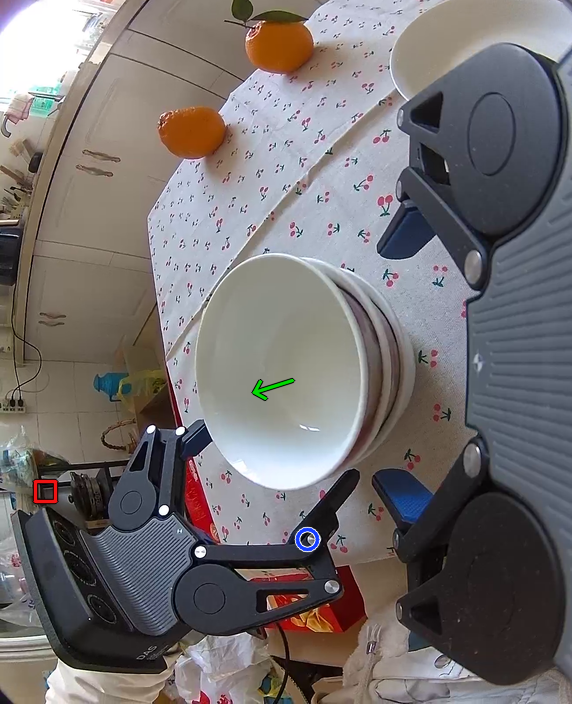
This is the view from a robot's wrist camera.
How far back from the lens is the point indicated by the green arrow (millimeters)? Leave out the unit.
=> 180
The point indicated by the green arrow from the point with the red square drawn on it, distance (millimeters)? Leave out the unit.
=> 1695
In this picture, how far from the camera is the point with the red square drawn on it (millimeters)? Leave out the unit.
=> 1155
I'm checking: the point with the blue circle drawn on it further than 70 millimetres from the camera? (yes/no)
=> Yes
